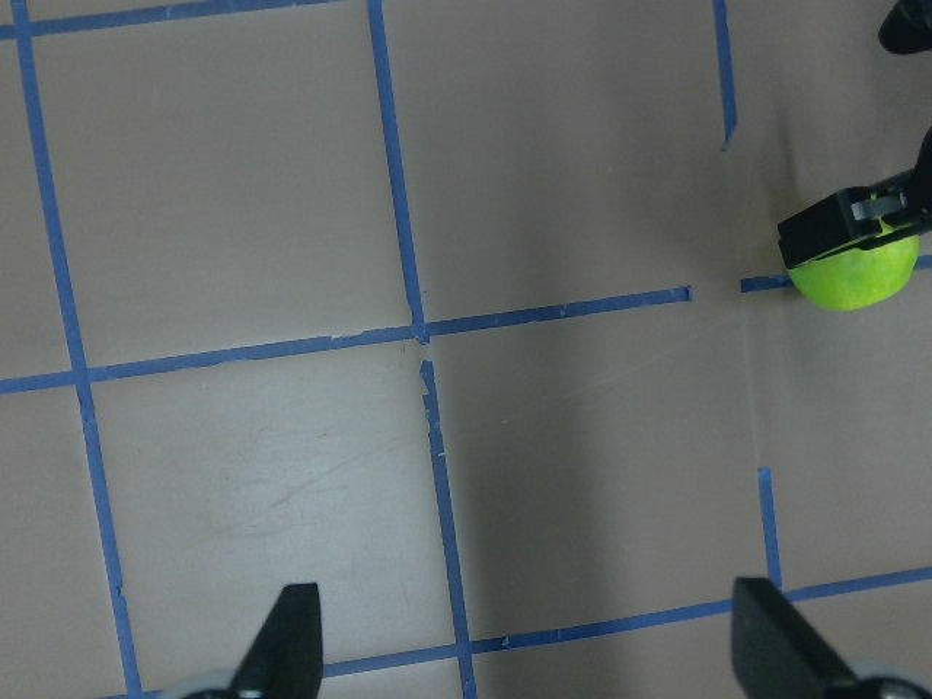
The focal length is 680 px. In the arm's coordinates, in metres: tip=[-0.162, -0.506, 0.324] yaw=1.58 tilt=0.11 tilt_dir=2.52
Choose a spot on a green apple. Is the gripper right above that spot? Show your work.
Green apple: pixel (855, 270)
Spot straight below the gripper: (461, 422)
Gap right in the picture ≈ 0.249 m
Gap up in the picture ≈ 0.099 m
Picture right, in the arm's axes = (cos(yaw), sin(yaw)) = (cos(1.58), sin(1.58)) = (-0.009, 1.000)
Picture up, in the arm's axes = (-sin(yaw), cos(yaw)) = (-1.000, -0.009)
Move = gap right × picture right + gap up × picture up = 0.249 × (-0.009, 1.000) + 0.099 × (-1.000, -0.009) = (-0.101, 0.248) m
Target = tip + move = (-0.162, -0.506) + (-0.101, 0.248) = (-0.263, -0.258) m
Distance to move = √((-0.101)² + 0.248²) = 0.268 m
Lined up (within 0.02 m)? 0.268 ≥ 0.02, so no
